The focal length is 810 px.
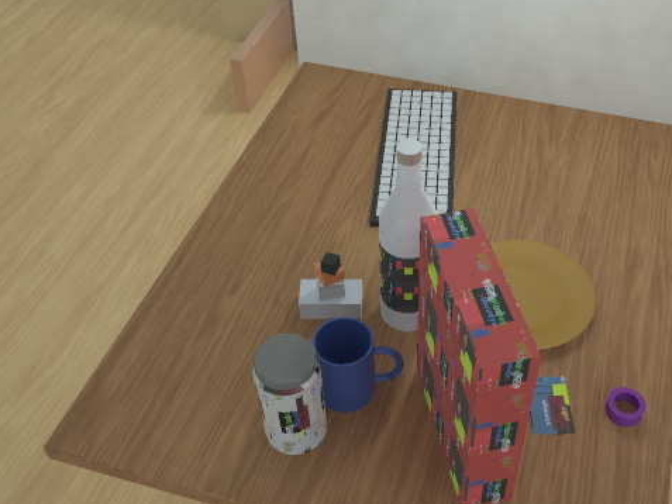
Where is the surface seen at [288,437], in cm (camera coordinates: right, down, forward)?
(-5.6, 22.0, 97.6)

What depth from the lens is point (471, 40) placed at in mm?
1441

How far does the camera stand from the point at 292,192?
134.4 cm

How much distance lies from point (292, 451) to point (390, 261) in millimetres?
264

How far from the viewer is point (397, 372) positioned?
103.3cm

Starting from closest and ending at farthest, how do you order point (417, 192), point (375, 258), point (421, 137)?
point (417, 192)
point (375, 258)
point (421, 137)

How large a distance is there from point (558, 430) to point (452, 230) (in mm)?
327

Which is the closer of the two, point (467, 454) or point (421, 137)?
point (467, 454)

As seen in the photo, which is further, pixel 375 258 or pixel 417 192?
pixel 375 258

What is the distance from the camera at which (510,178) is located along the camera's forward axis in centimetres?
134.0

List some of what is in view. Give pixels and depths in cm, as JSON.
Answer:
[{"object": "keyboard", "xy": [436, 137], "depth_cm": 139.8}, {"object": "block", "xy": [333, 306], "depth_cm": 113.6}, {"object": "bottle", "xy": [403, 240], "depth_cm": 100.0}]

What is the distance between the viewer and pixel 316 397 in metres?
0.947

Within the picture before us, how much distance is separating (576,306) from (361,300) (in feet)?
1.007

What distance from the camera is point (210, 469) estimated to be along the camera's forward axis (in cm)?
100.7

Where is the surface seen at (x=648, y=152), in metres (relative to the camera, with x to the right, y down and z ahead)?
(0.545, -0.173, 1.367)

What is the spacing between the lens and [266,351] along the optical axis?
0.932 m

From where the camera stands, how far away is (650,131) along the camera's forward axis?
140.6 cm

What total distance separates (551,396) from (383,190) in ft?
1.454
